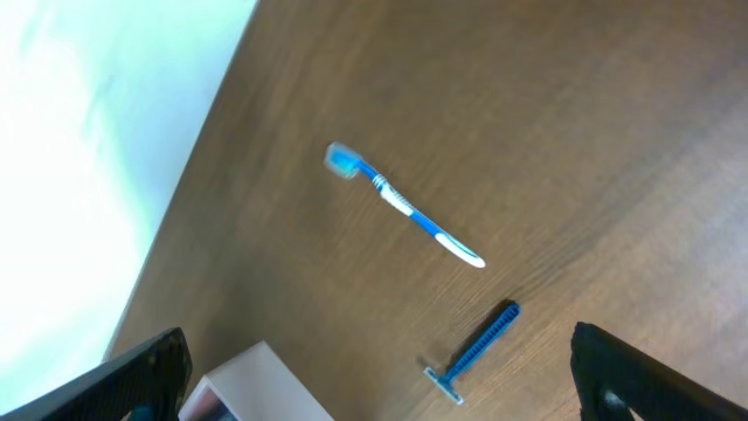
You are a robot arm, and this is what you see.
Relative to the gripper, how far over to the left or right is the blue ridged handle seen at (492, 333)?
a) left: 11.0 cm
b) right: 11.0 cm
b
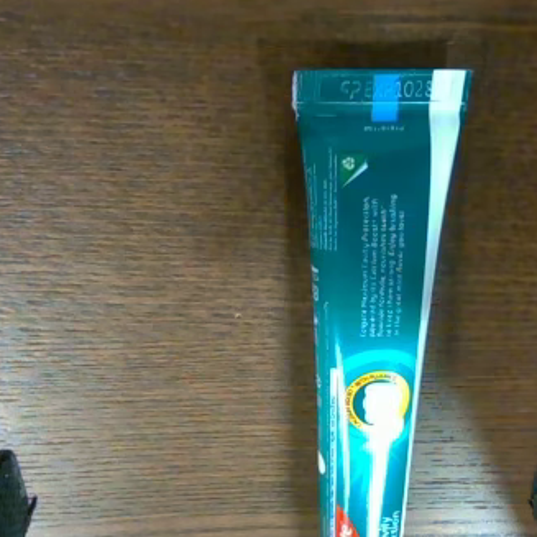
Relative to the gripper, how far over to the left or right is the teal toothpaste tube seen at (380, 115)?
Right: 2.0 cm
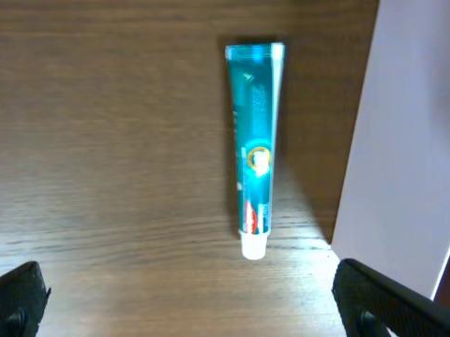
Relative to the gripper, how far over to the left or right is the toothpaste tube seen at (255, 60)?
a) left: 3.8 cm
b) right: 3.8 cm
b
